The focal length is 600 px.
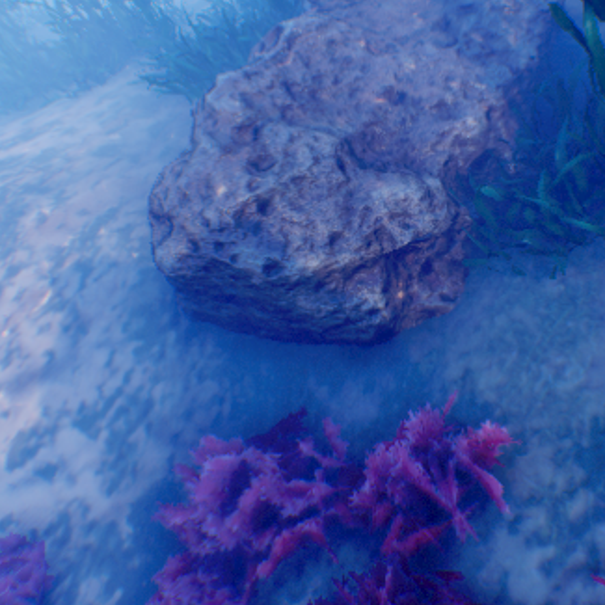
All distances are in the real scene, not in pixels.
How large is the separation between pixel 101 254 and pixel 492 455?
6051 millimetres

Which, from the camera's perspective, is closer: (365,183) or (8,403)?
(365,183)

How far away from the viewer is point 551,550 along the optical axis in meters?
4.10

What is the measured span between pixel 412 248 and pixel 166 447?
3.48 m

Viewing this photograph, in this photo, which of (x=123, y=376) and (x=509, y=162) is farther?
(x=123, y=376)

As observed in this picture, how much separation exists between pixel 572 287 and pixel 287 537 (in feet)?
11.1

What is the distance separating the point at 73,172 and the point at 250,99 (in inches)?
176

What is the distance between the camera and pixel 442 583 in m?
4.33

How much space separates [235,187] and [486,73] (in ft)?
10.8

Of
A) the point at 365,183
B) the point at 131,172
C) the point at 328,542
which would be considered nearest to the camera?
the point at 328,542

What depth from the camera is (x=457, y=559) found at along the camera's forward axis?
14.8 ft

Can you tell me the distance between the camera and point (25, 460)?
7.63 m

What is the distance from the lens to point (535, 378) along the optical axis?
5022 millimetres

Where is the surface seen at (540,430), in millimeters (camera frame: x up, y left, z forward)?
(-1003, -1915, 4684)

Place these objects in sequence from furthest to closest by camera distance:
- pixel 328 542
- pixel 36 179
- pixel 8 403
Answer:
pixel 36 179
pixel 8 403
pixel 328 542

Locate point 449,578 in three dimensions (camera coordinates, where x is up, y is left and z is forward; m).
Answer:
(-1.86, -1.05, 4.28)

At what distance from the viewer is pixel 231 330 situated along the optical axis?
24.1 ft

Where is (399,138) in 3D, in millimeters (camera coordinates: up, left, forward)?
(1890, -1122, 6539)

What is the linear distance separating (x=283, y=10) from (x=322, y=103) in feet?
12.6

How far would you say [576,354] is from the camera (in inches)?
196

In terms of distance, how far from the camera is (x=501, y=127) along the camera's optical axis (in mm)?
6516

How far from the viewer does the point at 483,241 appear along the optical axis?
6.39 meters

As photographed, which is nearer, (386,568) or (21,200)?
(386,568)
